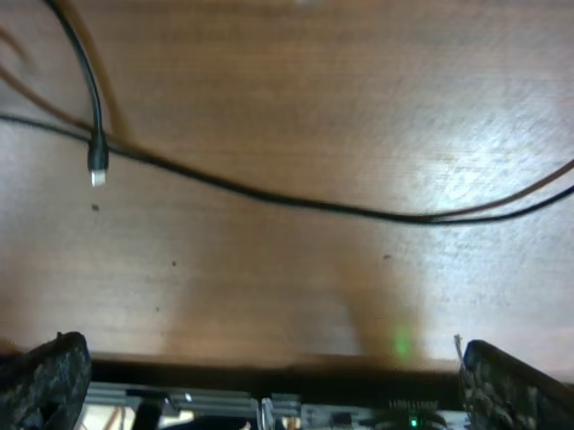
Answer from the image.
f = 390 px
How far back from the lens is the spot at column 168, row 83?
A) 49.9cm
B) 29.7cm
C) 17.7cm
C)
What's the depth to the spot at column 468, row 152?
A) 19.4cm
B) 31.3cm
A)
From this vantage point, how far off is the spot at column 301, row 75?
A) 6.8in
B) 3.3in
A)
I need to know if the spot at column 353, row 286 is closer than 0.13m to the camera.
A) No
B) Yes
A)
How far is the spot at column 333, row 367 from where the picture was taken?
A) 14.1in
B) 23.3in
A)
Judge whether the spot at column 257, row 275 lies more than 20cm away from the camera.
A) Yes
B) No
A)
